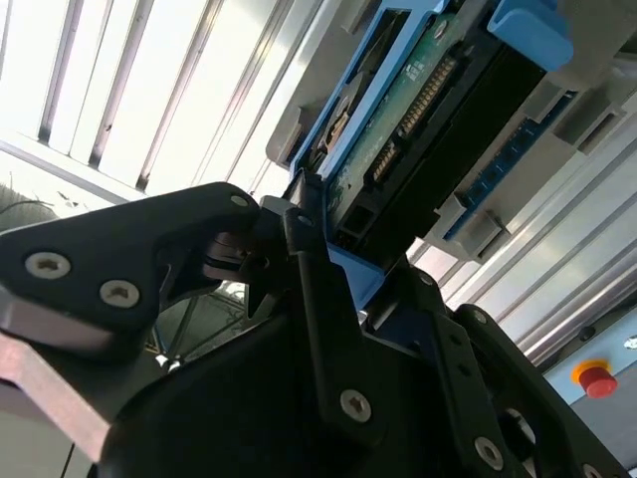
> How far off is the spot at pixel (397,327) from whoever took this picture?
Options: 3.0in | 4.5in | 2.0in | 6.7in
4.5in
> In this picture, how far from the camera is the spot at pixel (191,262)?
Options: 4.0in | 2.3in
4.0in
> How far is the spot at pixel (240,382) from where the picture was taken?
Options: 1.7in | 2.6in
2.6in
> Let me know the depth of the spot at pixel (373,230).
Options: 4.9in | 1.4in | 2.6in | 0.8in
4.9in
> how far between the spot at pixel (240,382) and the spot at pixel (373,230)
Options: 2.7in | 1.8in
2.7in
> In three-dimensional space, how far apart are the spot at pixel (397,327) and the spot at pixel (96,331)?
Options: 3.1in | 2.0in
3.1in
